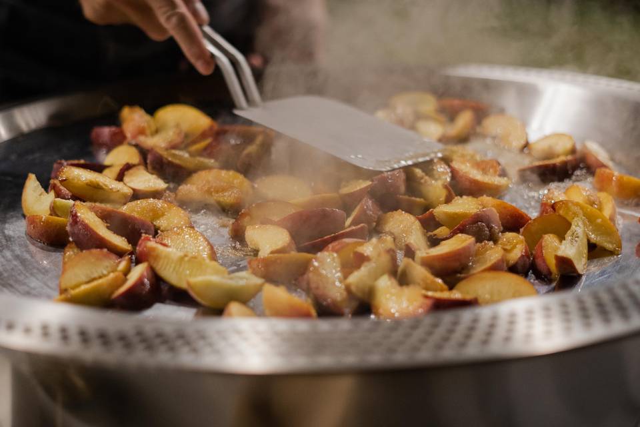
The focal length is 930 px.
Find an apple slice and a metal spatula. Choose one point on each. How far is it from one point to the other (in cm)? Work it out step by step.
Apple slice: at (495, 287), depth: about 63.1 cm
Metal spatula: at (320, 118), depth: about 86.5 cm
Difference in the image plane: about 18.3 cm
Depth difference = 86.5 - 63.1 = 23.4 cm
Straight-line distance = sqrt(difference in the image plane^2 + depth difference^2) = sqrt(18.3^2 + 23.4^2) = 29.7 cm
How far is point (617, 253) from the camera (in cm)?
70.6
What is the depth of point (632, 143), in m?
0.914
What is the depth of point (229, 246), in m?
0.722
